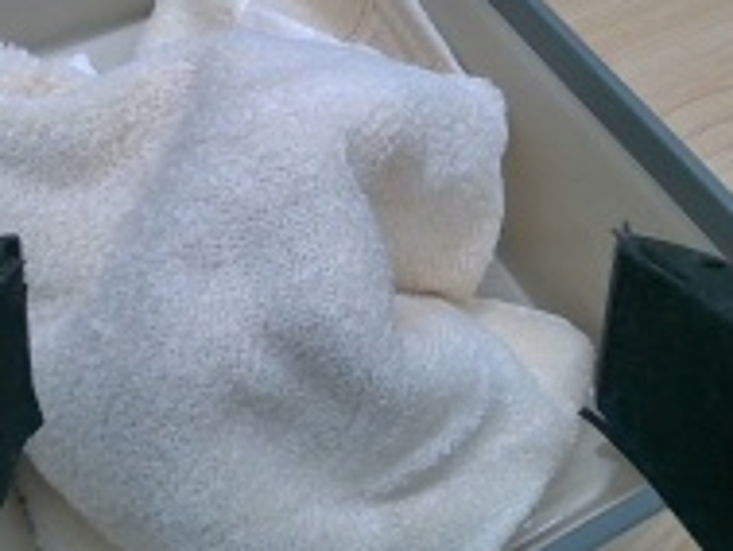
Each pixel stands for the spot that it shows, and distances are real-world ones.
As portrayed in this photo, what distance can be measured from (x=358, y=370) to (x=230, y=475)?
0.033 m

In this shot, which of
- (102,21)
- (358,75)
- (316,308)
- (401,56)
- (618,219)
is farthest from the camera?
(102,21)

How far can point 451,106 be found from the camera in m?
0.212

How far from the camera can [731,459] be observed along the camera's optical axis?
0.086 metres

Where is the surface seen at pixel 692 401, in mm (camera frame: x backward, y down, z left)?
(-91, 12, -32)

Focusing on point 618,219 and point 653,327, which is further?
point 618,219

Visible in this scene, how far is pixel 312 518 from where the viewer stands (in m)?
0.179

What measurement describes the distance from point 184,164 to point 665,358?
4.20 inches

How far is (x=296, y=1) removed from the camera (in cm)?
31.6

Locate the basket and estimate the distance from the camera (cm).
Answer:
(649, 141), 23.2 cm

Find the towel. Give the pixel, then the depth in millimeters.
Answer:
(261,281), 162 millimeters

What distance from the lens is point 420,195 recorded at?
0.667 feet

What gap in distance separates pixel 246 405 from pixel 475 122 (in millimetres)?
99

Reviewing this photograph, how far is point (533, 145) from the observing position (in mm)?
264

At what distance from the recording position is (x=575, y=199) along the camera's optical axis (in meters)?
0.259

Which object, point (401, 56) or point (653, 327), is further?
point (401, 56)

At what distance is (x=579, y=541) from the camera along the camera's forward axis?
17.2 cm

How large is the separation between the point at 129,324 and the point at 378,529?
71mm

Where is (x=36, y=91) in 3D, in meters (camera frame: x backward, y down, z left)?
(-0.189, -0.044, 0.078)
